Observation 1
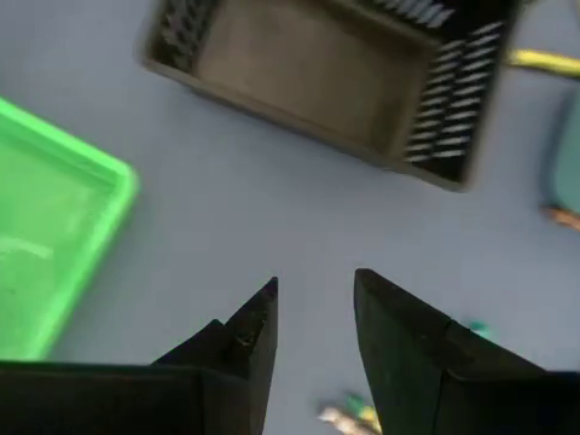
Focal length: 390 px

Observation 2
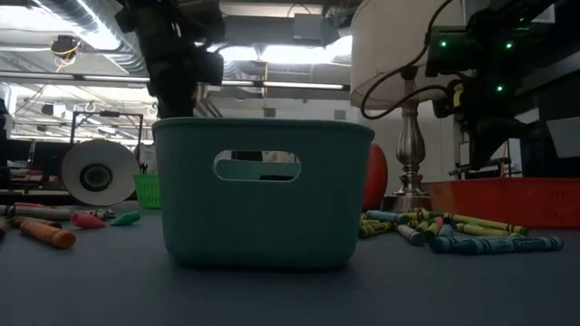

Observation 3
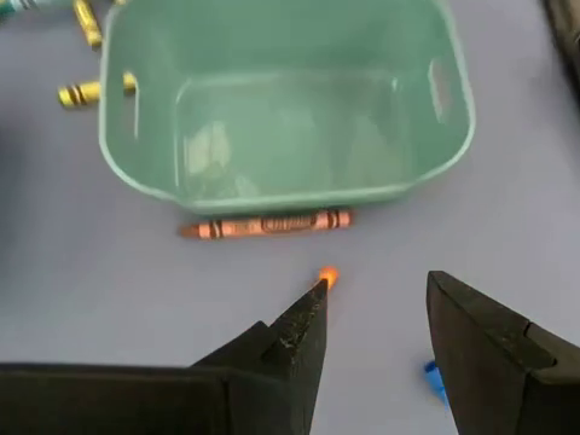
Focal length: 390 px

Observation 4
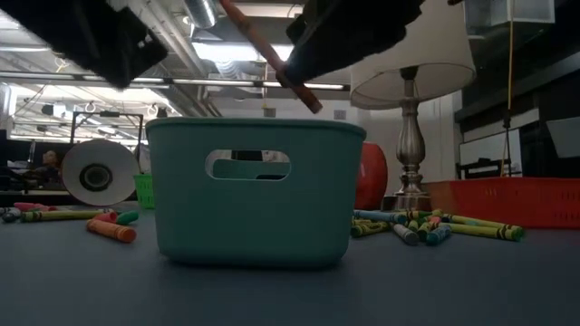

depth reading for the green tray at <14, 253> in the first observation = 0.186 metres
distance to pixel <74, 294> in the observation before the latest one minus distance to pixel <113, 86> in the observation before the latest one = 0.033 metres
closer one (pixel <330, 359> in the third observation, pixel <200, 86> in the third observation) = pixel <330, 359> in the third observation
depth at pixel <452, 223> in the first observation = 0.241 metres
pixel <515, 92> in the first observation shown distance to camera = 0.252 metres
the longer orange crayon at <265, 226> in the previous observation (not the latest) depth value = 0.207 metres
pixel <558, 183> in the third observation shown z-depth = 0.222 metres
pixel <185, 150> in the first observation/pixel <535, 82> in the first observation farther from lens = pixel <535, 82> in the first observation
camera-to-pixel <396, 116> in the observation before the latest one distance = 0.229 metres
